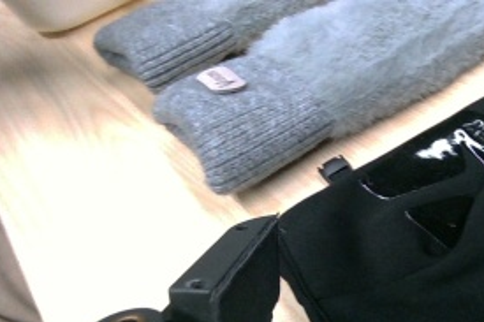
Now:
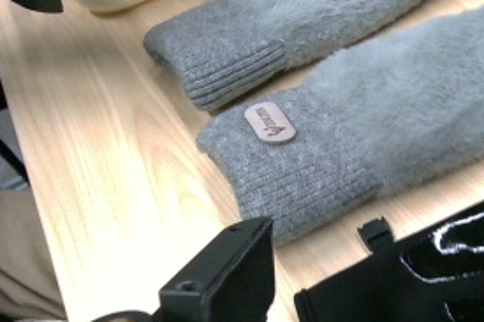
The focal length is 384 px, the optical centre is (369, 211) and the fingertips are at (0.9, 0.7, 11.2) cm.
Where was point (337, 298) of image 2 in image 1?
[299, 221]
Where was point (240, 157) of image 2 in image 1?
[193, 105]
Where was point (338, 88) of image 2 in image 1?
[284, 46]
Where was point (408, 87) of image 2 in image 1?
[348, 33]
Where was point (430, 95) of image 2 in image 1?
[369, 36]
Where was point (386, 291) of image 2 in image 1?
[348, 211]
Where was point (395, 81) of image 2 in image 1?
[335, 31]
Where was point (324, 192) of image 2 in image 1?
[279, 130]
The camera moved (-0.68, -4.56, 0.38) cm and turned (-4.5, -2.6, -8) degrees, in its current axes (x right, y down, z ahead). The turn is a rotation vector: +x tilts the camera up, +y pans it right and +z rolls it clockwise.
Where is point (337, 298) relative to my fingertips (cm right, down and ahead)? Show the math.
Match in image 1: (299, 221)
Lens distortion: small
With the camera's turn undone = (299, 221) rotated by (4.5, 2.6, 8) degrees = (318, 182)
Parallax in y = 182 − 298 = -116 px
Pixels from centre = 182 − 211 = -29 px
Depth = (focal length × move down − pixels from centre × move ahead) / parallax = (384 × (-4.56) − (-29) × 0.38) / (-116) = (-1751.04 − (-11.02)) / (-116) = -1740.02 / (-116) = 15.0 cm
Right of the camera = (x − centre x) × depth / focal length = (337 − 369) × 15.0 / 384 = -1.2 cm
Down from the camera = (y − centre y) × depth / focal length = (298 − 211) × 15.0 / 384 = 3.4 cm
From the fingertips = (right, down, depth) − fingertips = (-1.2, 3.4, 15.0) − (0.9, 0.7, 11.2) = (-2.1, 2.7, 3.8) cm
Between the fingers? no
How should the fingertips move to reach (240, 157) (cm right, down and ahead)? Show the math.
Match in image 1: (193, 105)
Lens distortion: small
With the camera's turn undone = (193, 105) rotated by (4.5, 2.6, 8) degrees = (228, 51)
Parallax in y = 51 − 157 = -106 px
Pixels from centre = 51 − 211 = -160 px
Depth = (focal length × move down − pixels from centre × move ahead) / parallax = (384 × (-4.56) − (-160) × 0.38) / (-106) = (-1751.04 − (-60.8)) / (-106) = -1690.24 / (-106) = 15.9 cm
Right of the camera = (x − centre x) × depth / focal length = (240 − 369) × 15.9 / 384 = -5.3 cm
Down from the camera = (y − centre y) × depth / focal length = (157 − 211) × 15.9 / 384 = -2.2 cm
From the fingertips = (right, down, depth) − fingertips = (-5.3, -2.2, 15.9) − (0.9, 0.7, 11.2) = (-6.2, -2.9, 4.7) cm
Between the fingers? no
